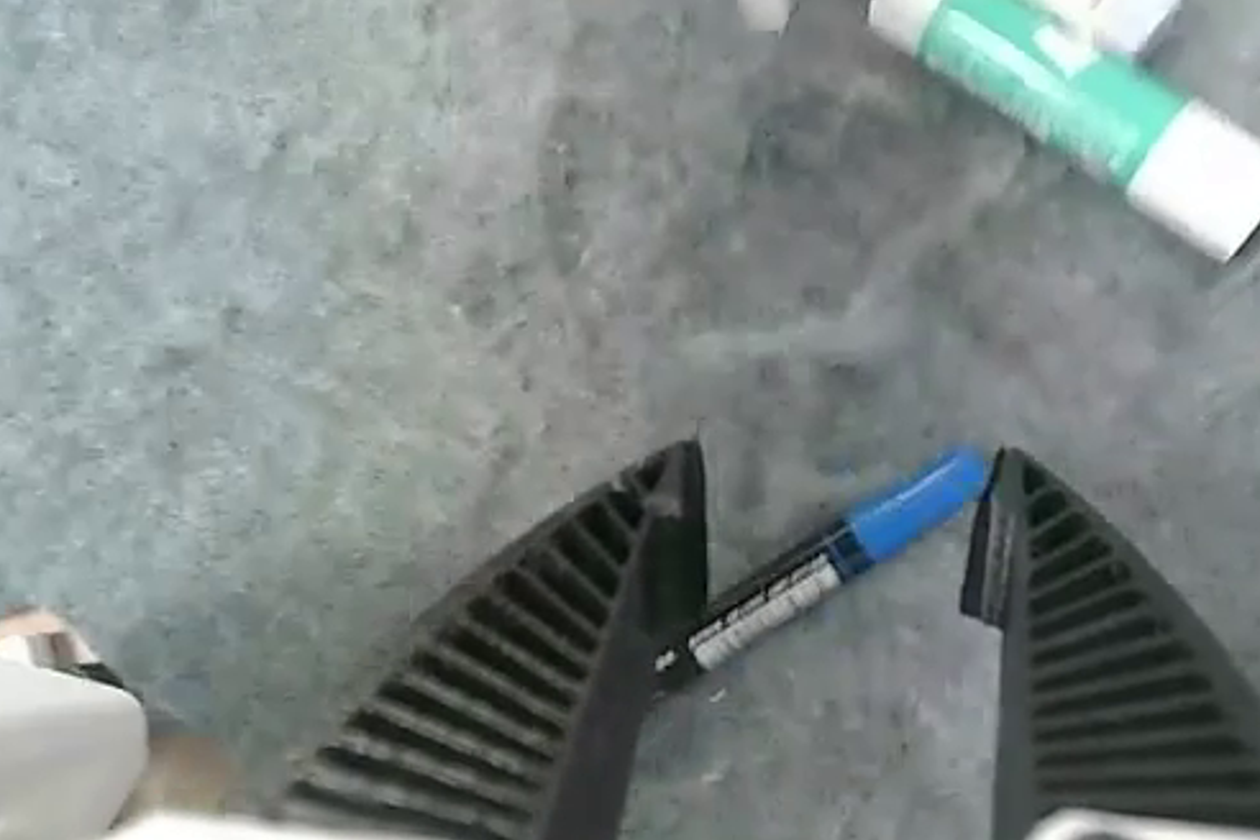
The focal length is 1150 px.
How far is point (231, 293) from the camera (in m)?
0.245
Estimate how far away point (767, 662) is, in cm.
20.8
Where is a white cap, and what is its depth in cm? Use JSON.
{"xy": [1207, 180], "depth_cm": 20.0}
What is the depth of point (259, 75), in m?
0.257
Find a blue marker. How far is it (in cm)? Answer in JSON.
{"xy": [889, 521], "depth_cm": 20.7}
